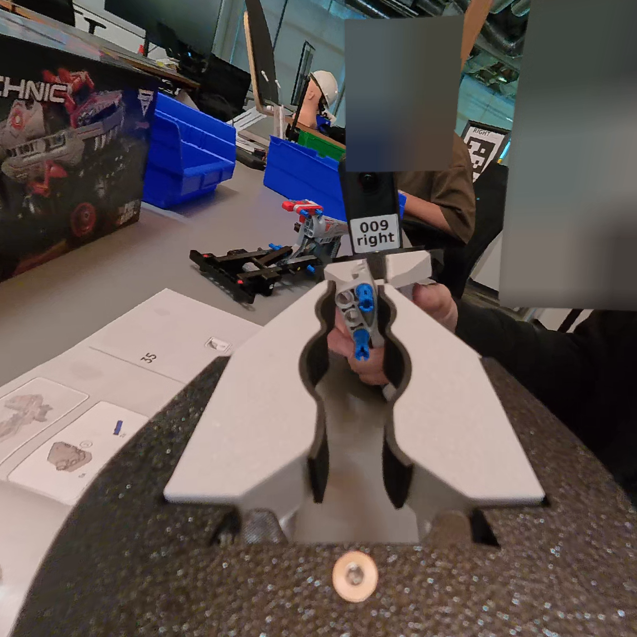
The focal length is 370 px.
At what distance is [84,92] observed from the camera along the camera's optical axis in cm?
27.2

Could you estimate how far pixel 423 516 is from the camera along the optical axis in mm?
71

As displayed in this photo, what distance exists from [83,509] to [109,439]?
0.139 metres

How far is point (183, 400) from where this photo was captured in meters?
0.087

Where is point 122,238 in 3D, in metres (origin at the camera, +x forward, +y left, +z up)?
(0.377, 0.185, 0.076)

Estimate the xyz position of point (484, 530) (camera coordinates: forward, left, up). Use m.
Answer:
(0.058, -0.028, -0.035)

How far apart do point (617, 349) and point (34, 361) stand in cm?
42.7

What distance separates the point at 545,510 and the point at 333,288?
9.1cm

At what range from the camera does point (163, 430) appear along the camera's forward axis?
7.9cm

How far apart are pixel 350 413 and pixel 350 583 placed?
22.0 cm

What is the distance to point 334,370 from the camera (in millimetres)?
308

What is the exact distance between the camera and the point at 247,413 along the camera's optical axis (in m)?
0.081

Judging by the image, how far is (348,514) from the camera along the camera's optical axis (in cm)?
19.6

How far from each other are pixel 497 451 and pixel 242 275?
31.1 centimetres

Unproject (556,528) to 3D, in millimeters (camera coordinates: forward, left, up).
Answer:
(55, -39, -34)

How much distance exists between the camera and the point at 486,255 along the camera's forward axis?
12.729ft

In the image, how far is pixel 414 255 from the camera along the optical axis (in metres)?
0.199
